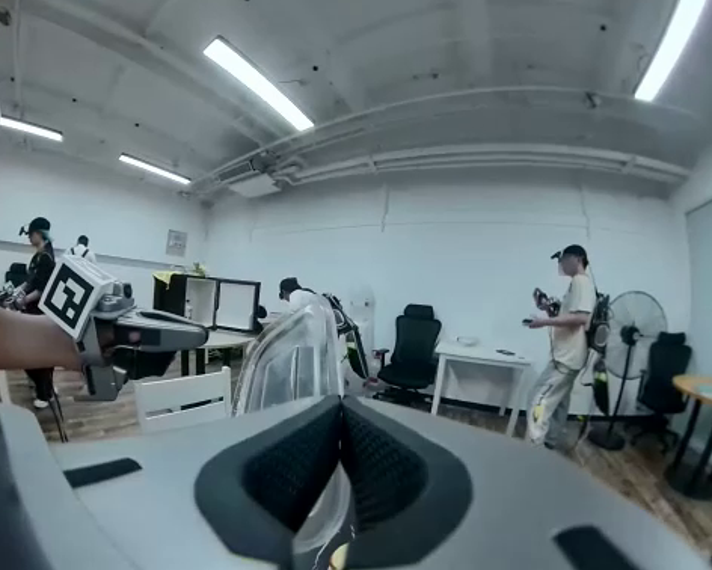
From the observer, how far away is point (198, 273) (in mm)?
1613

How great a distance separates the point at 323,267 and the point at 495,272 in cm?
215.8

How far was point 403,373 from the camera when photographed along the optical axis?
7.079 feet

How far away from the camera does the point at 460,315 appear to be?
7.730 ft

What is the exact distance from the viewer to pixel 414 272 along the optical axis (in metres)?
2.633

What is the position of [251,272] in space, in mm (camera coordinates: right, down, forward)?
(-1879, -238, 3852)

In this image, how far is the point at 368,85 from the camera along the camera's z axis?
2196 millimetres

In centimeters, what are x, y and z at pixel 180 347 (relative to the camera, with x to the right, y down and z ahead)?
(-20.4, 7.3, 21.8)

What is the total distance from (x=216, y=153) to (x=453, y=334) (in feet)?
14.687

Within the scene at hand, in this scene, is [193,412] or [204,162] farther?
[204,162]

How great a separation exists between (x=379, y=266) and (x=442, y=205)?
105.2 centimetres

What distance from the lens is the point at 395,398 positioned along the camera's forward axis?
2350 millimetres

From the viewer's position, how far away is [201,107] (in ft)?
7.121

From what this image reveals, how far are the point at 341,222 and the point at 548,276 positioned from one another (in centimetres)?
258.8

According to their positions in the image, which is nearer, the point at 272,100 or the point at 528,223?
the point at 272,100

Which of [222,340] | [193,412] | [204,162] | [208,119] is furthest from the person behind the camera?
[204,162]

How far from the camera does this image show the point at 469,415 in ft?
6.789

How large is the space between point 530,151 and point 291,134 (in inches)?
94.93

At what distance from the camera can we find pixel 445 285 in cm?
246.0

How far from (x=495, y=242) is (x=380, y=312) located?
1.530 m

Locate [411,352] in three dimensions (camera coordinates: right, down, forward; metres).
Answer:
(0.601, 0.725, 2.394)

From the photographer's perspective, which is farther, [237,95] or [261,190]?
[261,190]

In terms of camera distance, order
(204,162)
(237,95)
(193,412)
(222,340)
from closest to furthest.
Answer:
1. (193,412)
2. (222,340)
3. (237,95)
4. (204,162)
